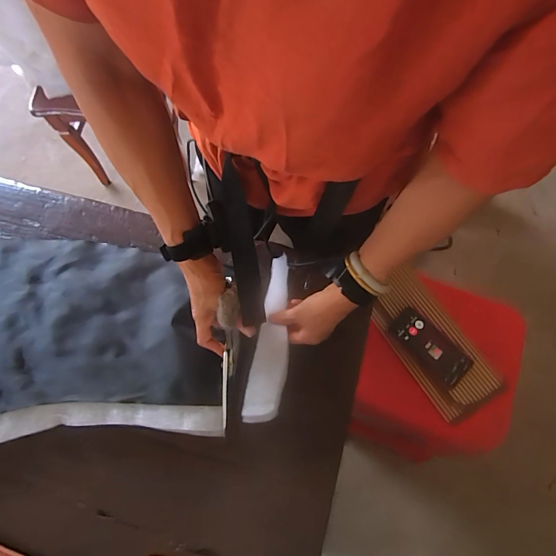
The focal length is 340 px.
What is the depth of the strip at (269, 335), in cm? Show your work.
Opposite edges: (286, 254), (251, 423)
True size across the view ≈ 25.3 cm
Size in pixels = √((286 - 251)² + (423 - 254)²) = 173 px
Depth = focal length · true size / size in pixels = 340 · 25.3 / 173 = 49.7 cm
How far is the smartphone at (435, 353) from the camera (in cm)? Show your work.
Opposite edges: (396, 315), (462, 378)
True size across the view ≈ 18.1 cm
Size in pixels = √((462 - 396)² + (378 - 315)²) = 91 px
Depth = focal length · true size / size in pixels = 340 · 18.1 / 91 = 67.6 cm
